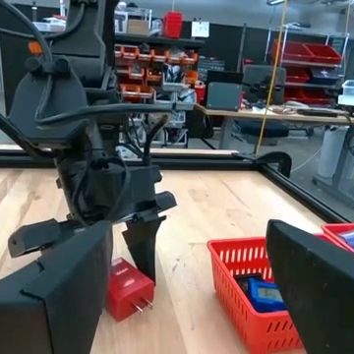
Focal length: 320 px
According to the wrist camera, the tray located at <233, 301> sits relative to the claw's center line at 163 millimeters down.
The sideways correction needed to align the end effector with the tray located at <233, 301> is 62 millimeters right.
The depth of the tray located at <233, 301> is 306 millimeters.
